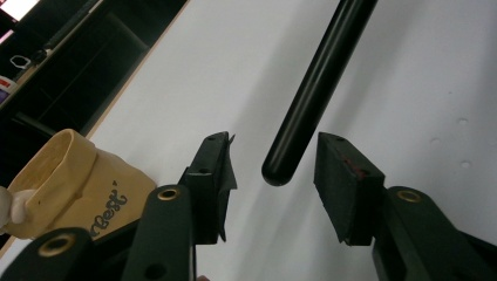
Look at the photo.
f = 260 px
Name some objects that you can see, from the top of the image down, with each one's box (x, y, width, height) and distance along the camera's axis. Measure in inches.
- black rod: [263, 0, 114, 186], 3.4 in
- beige ceramic mug: [4, 129, 152, 110], 6.5 in

